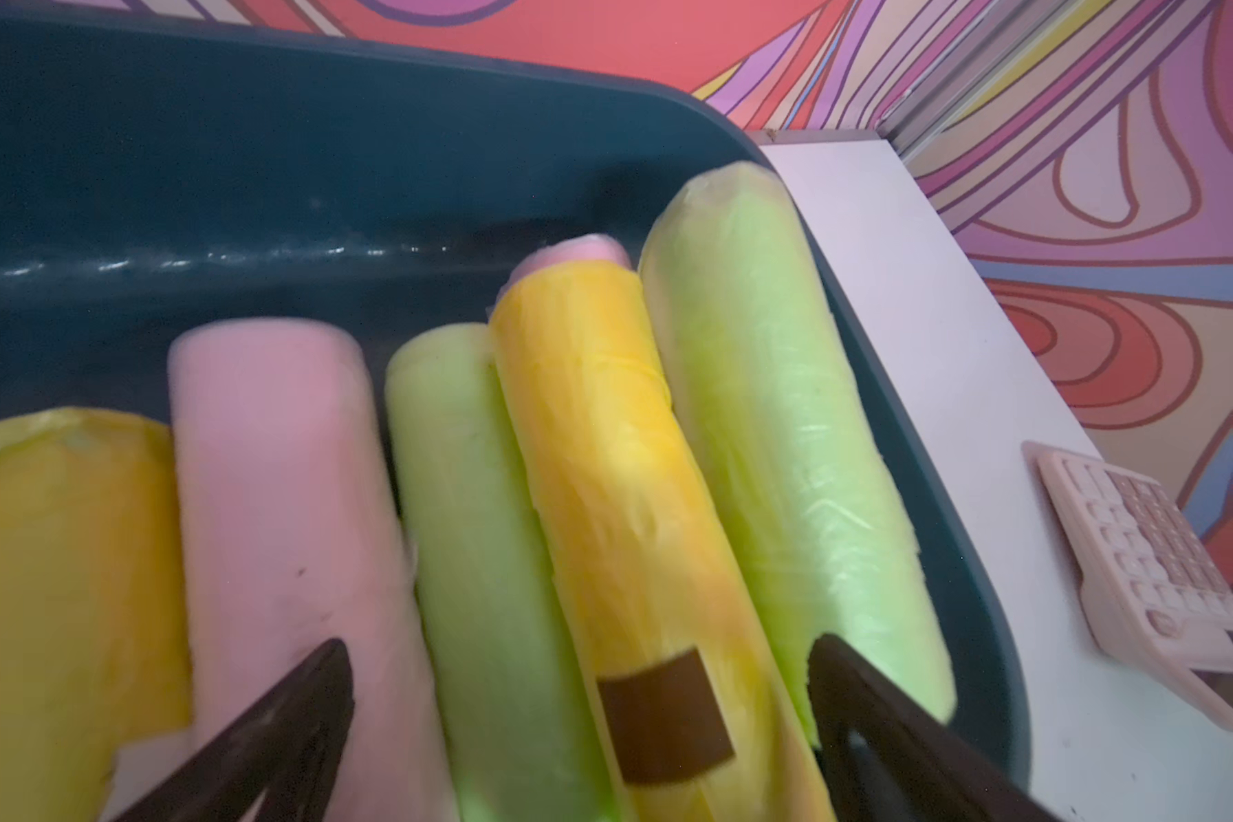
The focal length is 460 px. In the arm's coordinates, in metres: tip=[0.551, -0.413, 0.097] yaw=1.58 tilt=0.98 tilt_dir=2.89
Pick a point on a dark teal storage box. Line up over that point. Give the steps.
Dark teal storage box: pixel (162, 176)
Spot straight below the gripper: (550, 665)
Error right in the image ≈ -0.121 m
Error up in the image ≈ 0.123 m
Image right, in the arm's axes = (cos(yaw), sin(yaw)) = (cos(1.58), sin(1.58)) = (-0.009, 1.000)
Image up, in the arm's axes = (-sin(yaw), cos(yaw)) = (-1.000, -0.009)
Move = error right × image right + error up × image up = -0.121 × (-0.009, 1.000) + 0.123 × (-1.000, -0.009) = (-0.122, -0.122) m
Goal = tip + move = (0.551, -0.413) + (-0.122, -0.122) = (0.429, -0.535) m
Length of the move = √((-0.122)² + (-0.122)²) = 0.173 m
Lined up already (within 0.02 m)? 0.173 ≥ 0.02, so no
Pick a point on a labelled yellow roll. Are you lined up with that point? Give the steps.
Labelled yellow roll: pixel (707, 752)
Spot straight below the gripper: (550, 665)
Error right in the image ≈ 0.022 m
Error up in the image ≈ -0.014 m
Image right, in the arm's axes = (cos(yaw), sin(yaw)) = (cos(1.58), sin(1.58)) = (-0.009, 1.000)
Image up, in the arm's axes = (-sin(yaw), cos(yaw)) = (-1.000, -0.009)
Move = error right × image right + error up × image up = 0.022 × (-0.009, 1.000) + (-0.014) × (-1.000, -0.009) = (0.014, 0.022) m
Goal = tip + move = (0.551, -0.413) + (0.014, 0.022) = (0.565, -0.391) m
Length of the move = √(0.014² + 0.022²) = 0.026 m
Lined up (within 0.02 m)? 0.026 ≥ 0.02, so no
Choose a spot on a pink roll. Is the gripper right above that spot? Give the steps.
Pink roll: pixel (295, 560)
Spot straight below the gripper: (550, 665)
Error right in the image ≈ -0.059 m
Error up in the image ≈ 0.020 m
Image right, in the arm's axes = (cos(yaw), sin(yaw)) = (cos(1.58), sin(1.58)) = (-0.009, 1.000)
Image up, in the arm's axes = (-sin(yaw), cos(yaw)) = (-1.000, -0.009)
Move = error right × image right + error up × image up = -0.059 × (-0.009, 1.000) + 0.020 × (-1.000, -0.009) = (-0.019, -0.059) m
Goal = tip + move = (0.551, -0.413) + (-0.019, -0.059) = (0.532, -0.472) m
Length of the move = √((-0.019)² + (-0.059)²) = 0.062 m
Lined up (within 0.02 m)? 0.062 ≥ 0.02, so no
